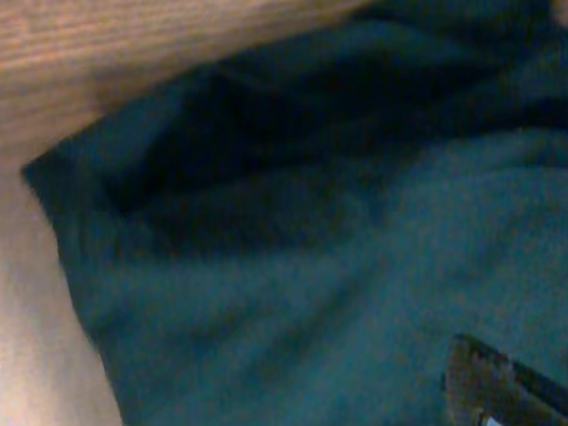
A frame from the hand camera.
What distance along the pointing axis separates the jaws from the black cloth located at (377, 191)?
Close to 11.4 centimeters.

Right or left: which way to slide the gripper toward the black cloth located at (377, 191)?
Right, no doubt.

